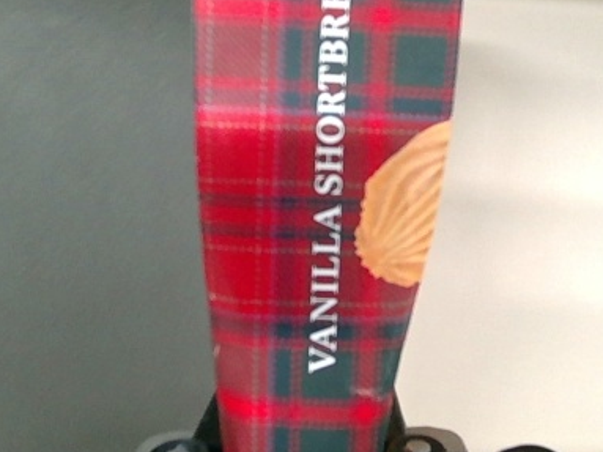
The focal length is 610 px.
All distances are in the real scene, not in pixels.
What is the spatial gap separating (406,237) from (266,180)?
0.023m

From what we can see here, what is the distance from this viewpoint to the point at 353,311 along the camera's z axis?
9.7 cm

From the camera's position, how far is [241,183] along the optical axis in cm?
9.2

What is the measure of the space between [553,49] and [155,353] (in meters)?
0.259

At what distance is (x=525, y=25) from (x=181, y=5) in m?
0.171

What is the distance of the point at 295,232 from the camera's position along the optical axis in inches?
3.69

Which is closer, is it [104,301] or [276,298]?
[276,298]

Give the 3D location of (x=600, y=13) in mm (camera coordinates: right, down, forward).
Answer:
(154, -110, 299)

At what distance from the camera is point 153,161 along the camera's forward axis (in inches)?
12.05

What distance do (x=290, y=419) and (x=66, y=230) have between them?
0.239 m

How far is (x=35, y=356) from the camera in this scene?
1.058 ft

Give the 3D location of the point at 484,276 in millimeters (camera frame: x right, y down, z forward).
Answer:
(97, 27, 320)

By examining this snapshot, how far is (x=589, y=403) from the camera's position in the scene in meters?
0.338

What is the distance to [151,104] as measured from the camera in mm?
301

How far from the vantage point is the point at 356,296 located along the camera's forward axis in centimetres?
9.6

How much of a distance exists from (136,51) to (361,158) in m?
0.235

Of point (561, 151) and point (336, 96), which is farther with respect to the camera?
point (561, 151)

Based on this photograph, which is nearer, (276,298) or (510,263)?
(276,298)

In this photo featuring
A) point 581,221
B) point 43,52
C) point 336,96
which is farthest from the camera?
point 581,221

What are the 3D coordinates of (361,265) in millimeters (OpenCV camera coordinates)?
(9, 6, 95)

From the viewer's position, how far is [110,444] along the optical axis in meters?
0.333

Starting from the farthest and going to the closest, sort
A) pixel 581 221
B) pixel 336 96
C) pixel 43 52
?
pixel 581 221, pixel 43 52, pixel 336 96

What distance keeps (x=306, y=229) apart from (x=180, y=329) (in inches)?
9.59
